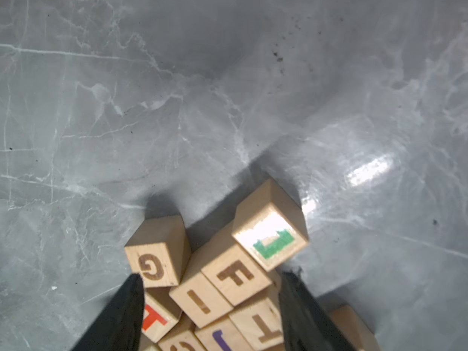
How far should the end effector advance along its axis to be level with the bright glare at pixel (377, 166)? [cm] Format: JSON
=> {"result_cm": 5.9}
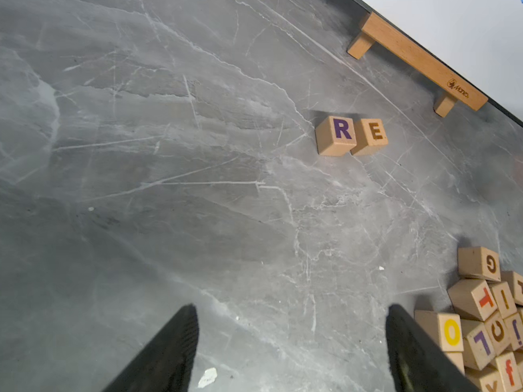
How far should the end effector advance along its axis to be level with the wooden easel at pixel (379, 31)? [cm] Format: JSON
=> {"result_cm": 28.4}
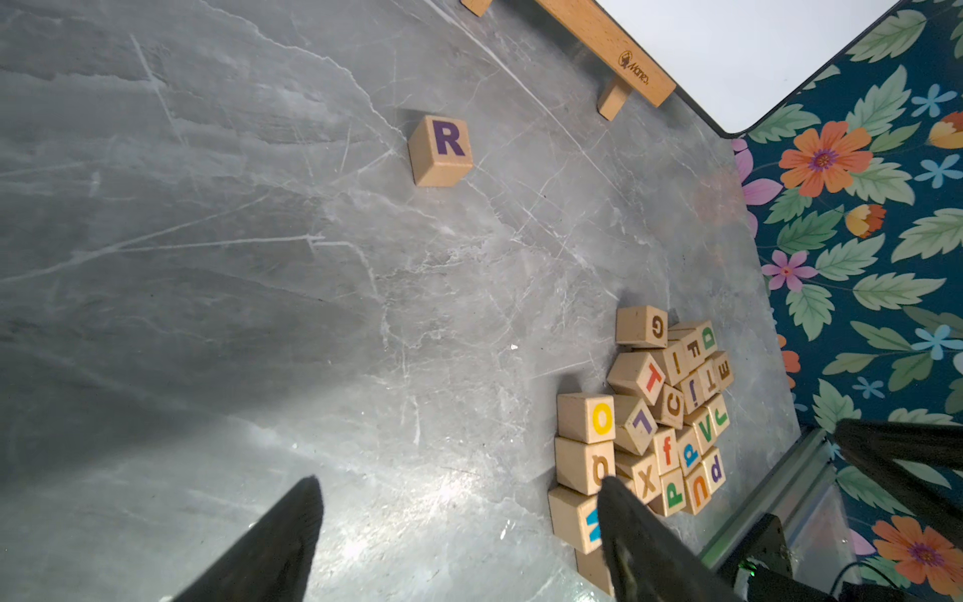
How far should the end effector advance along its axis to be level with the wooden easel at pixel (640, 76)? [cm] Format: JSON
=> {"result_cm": 27.1}
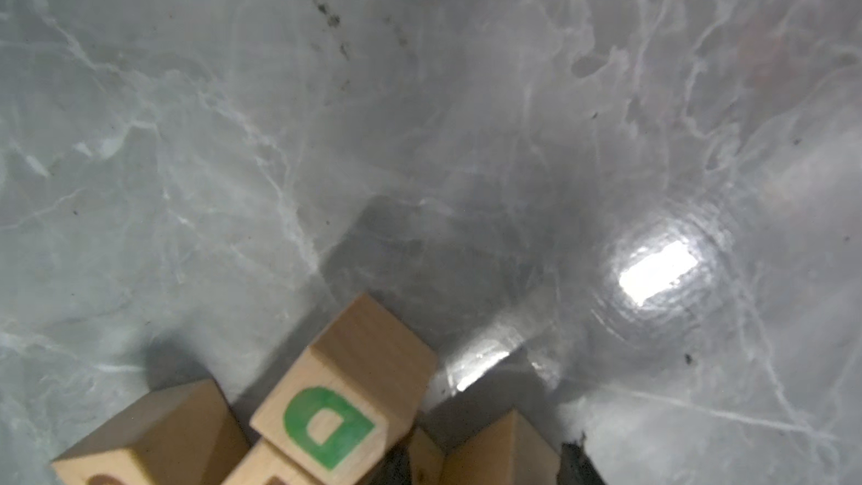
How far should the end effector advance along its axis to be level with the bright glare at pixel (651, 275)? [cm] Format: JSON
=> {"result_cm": 2.1}
